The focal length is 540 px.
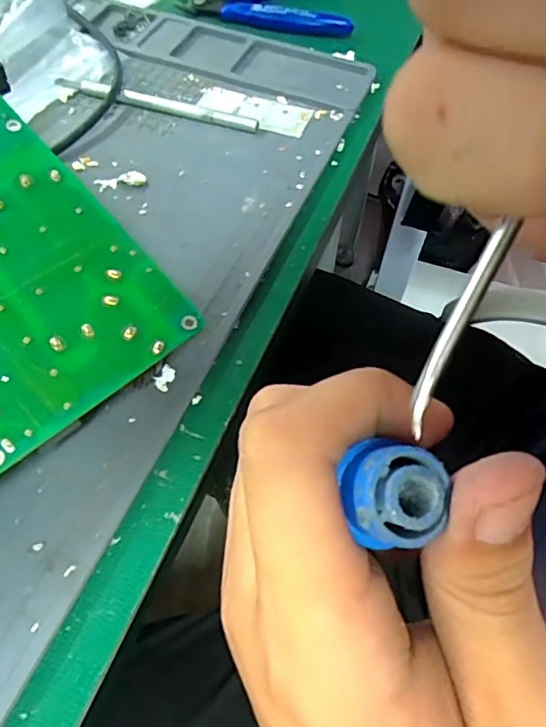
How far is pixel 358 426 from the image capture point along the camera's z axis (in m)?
0.099

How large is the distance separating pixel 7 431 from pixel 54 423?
0.015 metres

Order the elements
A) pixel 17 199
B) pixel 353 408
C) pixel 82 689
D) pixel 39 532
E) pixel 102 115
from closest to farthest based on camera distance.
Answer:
pixel 353 408 → pixel 82 689 → pixel 39 532 → pixel 17 199 → pixel 102 115

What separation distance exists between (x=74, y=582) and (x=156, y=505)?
1.46 inches

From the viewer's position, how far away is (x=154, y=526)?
0.199 metres

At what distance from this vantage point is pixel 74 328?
0.200 m

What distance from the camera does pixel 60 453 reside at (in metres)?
0.208

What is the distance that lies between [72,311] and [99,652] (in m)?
0.119

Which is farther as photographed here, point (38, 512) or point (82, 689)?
point (38, 512)

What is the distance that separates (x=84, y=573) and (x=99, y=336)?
8.4 cm

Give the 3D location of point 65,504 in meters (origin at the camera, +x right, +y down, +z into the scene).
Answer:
(-0.077, 0.052, 0.199)

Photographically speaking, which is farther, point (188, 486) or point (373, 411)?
point (188, 486)

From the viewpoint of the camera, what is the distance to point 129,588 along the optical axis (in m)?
0.188

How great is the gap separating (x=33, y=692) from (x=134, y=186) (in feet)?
0.763

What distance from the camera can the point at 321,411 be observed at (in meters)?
0.096

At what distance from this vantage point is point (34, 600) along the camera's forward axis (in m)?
0.183

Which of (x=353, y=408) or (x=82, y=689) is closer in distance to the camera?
(x=353, y=408)

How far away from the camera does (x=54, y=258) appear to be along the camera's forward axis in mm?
210

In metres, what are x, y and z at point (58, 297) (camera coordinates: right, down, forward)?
(-0.081, -0.025, 0.203)

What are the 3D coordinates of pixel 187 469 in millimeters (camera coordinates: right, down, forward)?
(-33, 41, 210)

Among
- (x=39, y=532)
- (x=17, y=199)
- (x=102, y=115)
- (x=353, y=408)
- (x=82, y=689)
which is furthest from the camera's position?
(x=102, y=115)

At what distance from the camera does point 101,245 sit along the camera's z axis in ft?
0.704
